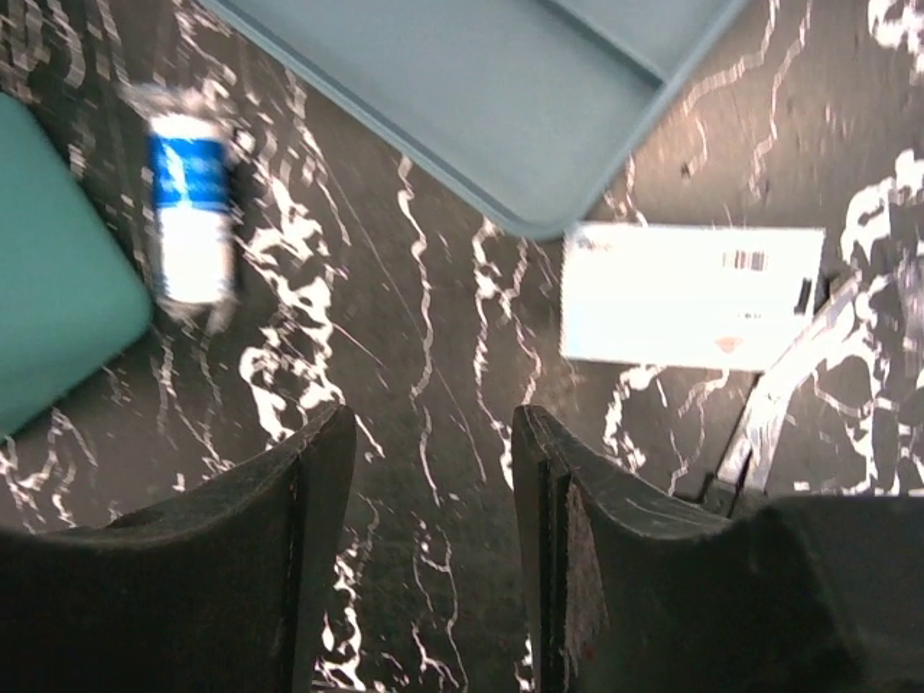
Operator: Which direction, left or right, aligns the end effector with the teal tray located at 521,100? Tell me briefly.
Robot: Right, judging by the image.
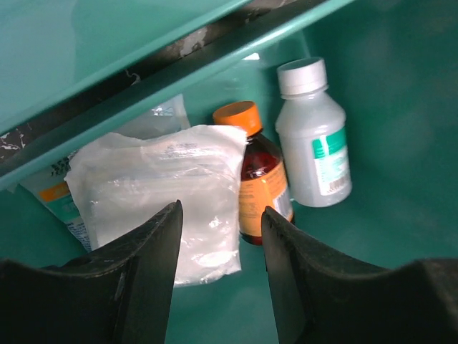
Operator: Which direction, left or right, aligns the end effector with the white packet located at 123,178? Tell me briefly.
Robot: Left, judging by the image.
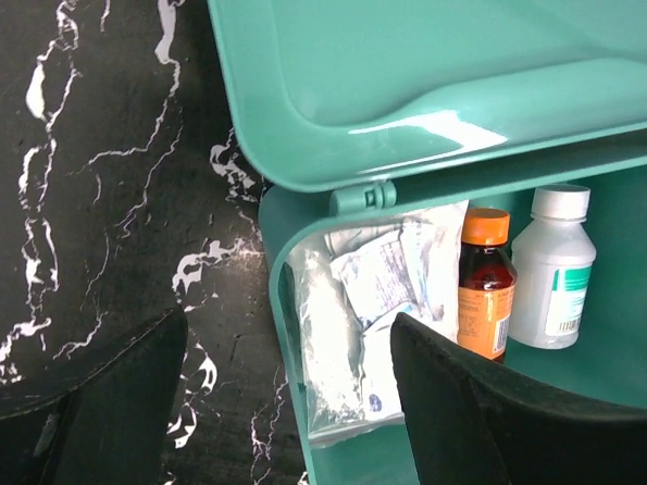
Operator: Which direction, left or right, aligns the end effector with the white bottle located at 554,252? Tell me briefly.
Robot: Right, judging by the image.
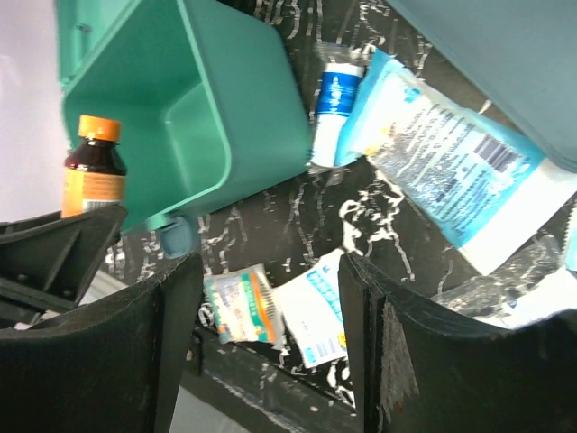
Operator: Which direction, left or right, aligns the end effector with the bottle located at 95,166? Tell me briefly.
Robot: Left, judging by the image.
